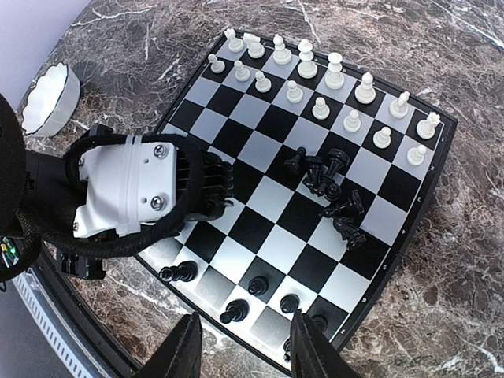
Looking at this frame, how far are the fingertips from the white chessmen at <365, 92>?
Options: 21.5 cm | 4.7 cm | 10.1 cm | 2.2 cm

21.5 cm

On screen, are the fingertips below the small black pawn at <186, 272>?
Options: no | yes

yes

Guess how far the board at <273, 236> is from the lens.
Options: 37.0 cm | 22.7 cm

22.7 cm

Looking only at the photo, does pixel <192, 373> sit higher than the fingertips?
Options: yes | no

no

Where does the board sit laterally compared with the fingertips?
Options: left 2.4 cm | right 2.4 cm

right 2.4 cm

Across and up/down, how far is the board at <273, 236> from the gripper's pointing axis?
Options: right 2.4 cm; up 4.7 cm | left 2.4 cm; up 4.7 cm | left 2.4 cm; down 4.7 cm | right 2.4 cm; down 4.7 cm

right 2.4 cm; down 4.7 cm

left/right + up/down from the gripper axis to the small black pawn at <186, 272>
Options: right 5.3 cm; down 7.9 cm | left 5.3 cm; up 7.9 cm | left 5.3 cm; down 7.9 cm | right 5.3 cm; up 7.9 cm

left 5.3 cm; down 7.9 cm

